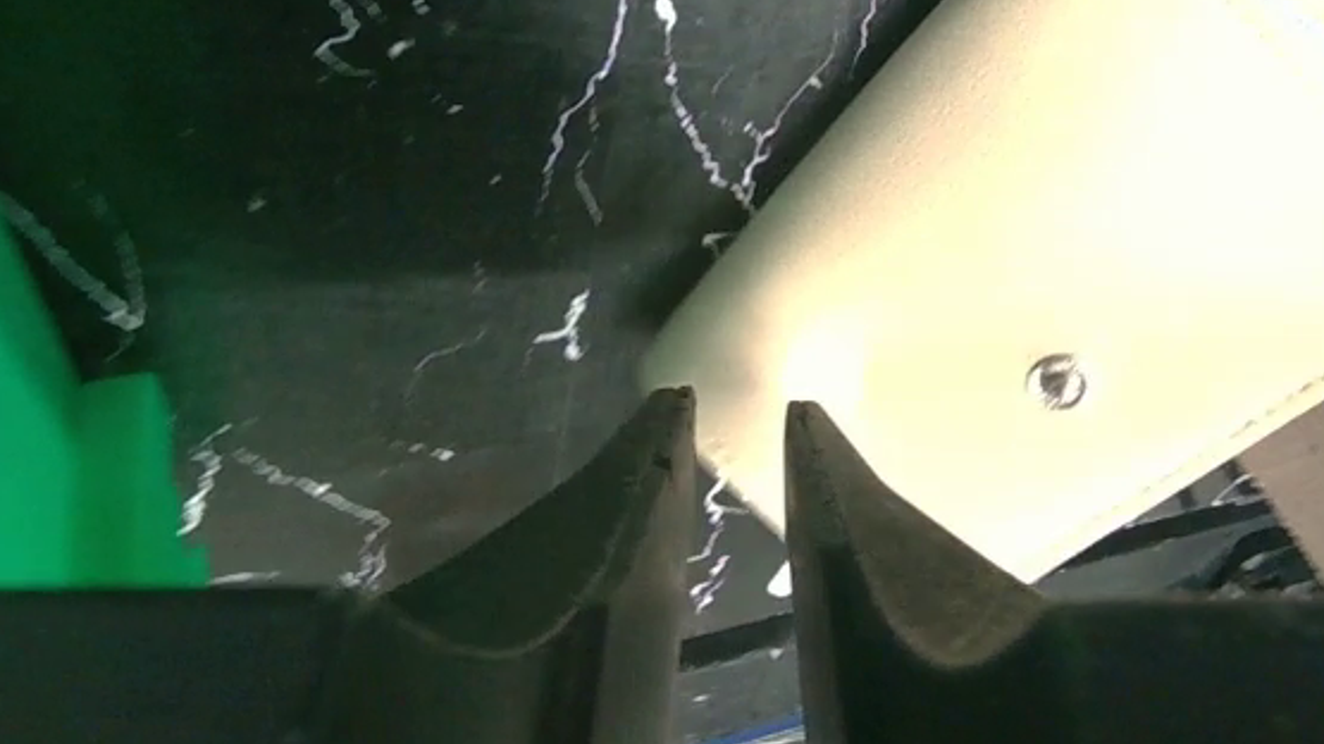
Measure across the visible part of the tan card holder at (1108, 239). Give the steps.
Actual span ≈ 7.5 cm
Edge pixels: (868, 89), (1258, 443)
Apparent span = √((1258 - 868)² + (443 - 89)²) = 527 px
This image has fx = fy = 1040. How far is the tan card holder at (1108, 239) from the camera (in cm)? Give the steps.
Distance from the camera = focal length × actual span / apparent span = 1040 × 7.5 / 527 = 14.8 cm
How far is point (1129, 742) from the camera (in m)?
0.034
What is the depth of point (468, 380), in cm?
17.2
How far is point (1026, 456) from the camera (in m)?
0.156
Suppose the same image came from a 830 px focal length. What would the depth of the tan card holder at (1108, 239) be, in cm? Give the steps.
Distance from the camera = focal length × actual span / apparent span = 830 × 7.5 / 527 = 11.8 cm
